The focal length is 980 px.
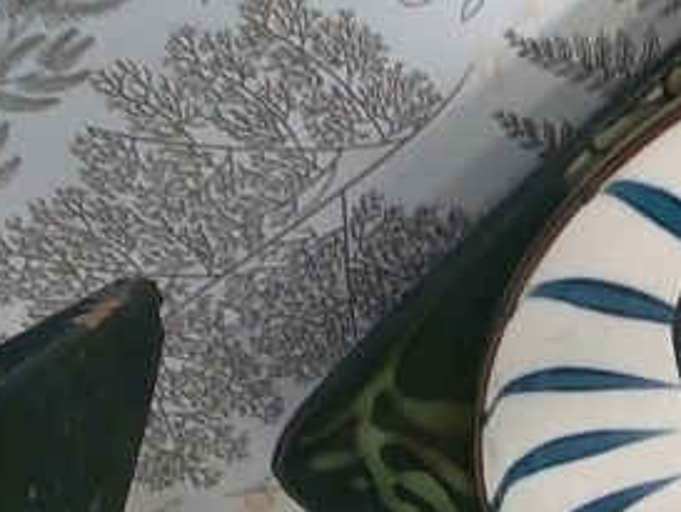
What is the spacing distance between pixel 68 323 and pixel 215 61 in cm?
8.8

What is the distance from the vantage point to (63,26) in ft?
0.641

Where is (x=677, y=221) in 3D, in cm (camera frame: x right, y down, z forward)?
(7.0, -0.7, 19.8)

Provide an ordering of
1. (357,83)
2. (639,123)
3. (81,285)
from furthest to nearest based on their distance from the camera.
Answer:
(81,285), (357,83), (639,123)

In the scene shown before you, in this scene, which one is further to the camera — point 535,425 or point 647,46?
point 535,425

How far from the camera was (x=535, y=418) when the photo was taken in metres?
0.226

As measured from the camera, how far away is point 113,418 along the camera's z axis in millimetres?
134

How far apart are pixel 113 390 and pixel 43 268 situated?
0.099 m

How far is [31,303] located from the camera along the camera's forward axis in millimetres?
229

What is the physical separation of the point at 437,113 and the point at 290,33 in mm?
35

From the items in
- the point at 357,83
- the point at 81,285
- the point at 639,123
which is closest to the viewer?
the point at 639,123

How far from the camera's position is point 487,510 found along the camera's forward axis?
23.0cm

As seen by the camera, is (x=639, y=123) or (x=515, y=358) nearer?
(x=639, y=123)

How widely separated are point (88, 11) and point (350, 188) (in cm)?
6.5

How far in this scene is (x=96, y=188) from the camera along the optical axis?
8.43 inches

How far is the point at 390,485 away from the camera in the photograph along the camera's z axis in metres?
0.228

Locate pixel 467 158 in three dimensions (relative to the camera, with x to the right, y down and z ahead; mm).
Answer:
(28, -21, 212)

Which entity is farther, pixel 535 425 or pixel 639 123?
pixel 535 425

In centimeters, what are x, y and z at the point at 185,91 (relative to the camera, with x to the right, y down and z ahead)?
(-3.1, -3.4, 20.3)

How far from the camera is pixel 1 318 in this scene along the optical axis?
0.757 ft

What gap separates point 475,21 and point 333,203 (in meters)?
0.051

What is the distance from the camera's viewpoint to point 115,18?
195 mm
